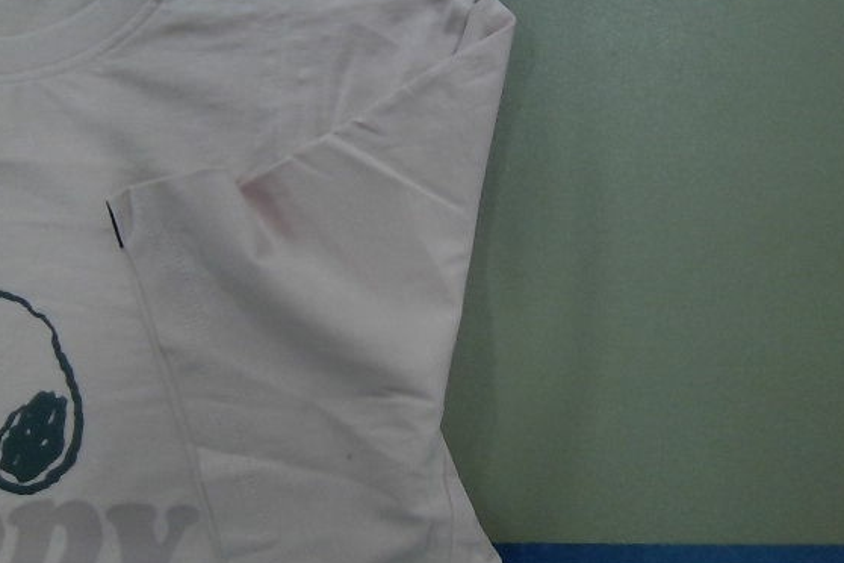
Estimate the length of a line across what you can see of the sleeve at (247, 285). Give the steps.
Actual size ≈ 13.1 cm
Edges: (133, 273), (459, 309)
Size in pixels = sqrt((459 - 133)^2 + (309 - 273)^2) = 328 px
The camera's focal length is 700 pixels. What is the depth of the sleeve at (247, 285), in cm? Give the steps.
Depth = focal length * actual size / size in pixels = 700 * 13.1 / 328 = 28.0 cm
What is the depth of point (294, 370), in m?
0.277
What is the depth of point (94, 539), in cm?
27.2
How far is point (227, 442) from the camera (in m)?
0.275
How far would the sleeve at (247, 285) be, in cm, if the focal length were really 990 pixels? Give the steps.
Depth = focal length * actual size / size in pixels = 990 * 13.1 / 328 = 39.5 cm
